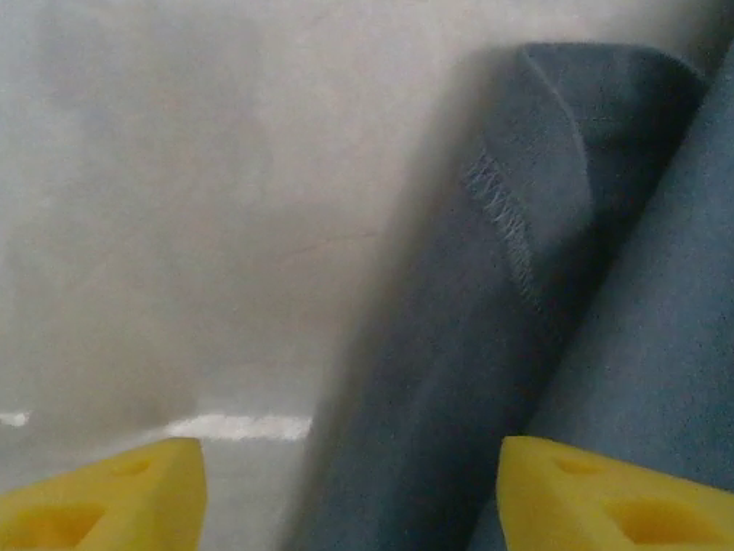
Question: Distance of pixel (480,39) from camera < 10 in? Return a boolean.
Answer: True

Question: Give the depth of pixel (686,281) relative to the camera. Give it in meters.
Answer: Approx. 0.104 m

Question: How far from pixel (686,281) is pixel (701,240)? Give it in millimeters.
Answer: Approx. 8 mm

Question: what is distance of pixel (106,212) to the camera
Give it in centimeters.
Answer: Approx. 8.8 cm

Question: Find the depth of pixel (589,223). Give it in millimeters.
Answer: Approx. 109 mm

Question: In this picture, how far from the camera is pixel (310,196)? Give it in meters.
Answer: Approx. 0.098 m

